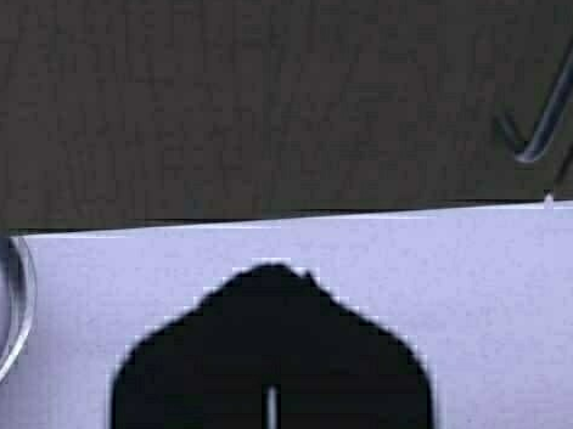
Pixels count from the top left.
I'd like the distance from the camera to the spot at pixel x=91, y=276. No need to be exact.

78 cm

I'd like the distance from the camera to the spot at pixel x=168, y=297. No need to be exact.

76 cm

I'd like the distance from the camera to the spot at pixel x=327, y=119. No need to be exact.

33 cm

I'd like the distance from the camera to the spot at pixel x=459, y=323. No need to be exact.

75 cm

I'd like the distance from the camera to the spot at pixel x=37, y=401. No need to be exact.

68 cm

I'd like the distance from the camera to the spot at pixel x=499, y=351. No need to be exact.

73 cm

